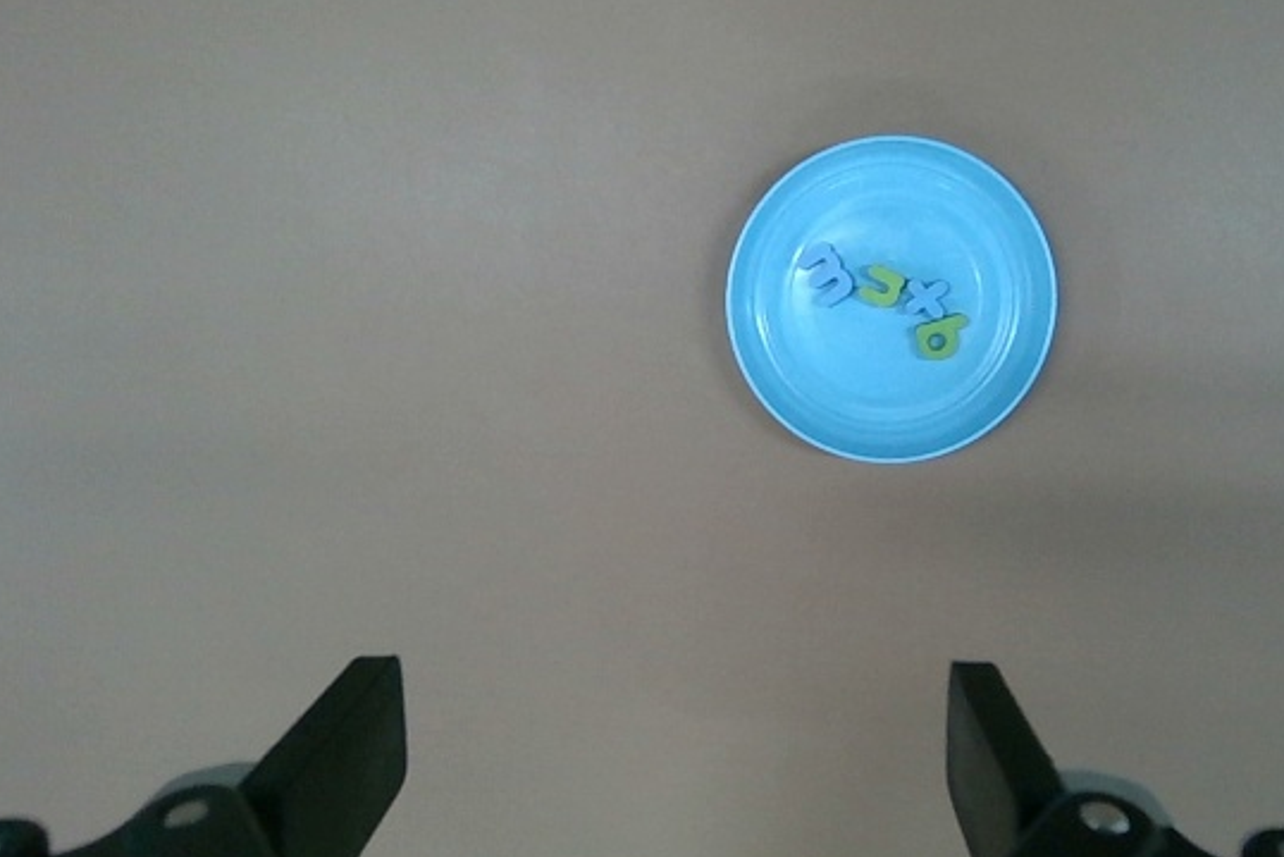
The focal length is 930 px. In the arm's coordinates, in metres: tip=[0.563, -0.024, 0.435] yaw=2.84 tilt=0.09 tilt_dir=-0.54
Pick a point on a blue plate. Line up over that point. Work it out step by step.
Blue plate: pixel (893, 292)
Spot straight below the gripper: (774, 417)
Error right in the image ≈ 0.076 m
Error up in the image ≈ 0.077 m
Image right, in the arm's axes = (cos(yaw), sin(yaw)) = (cos(2.84), sin(2.84)) = (-0.955, 0.297)
Image up, in the arm's axes = (-sin(yaw), cos(yaw)) = (-0.297, -0.955)
Move = error right * image right + error up * image up = 0.076 * (-0.955, 0.297) + 0.077 * (-0.297, -0.955) = (-0.095, -0.051) m
New position = tip + move = (0.563, -0.024) + (-0.095, -0.051) = (0.468, -0.075) m
Length of the move = sqrt((-0.095)^2 + (-0.051)^2) = 0.108 m
Lined up before the move (within 0.02 m)? 0.108 >= 0.02, so no
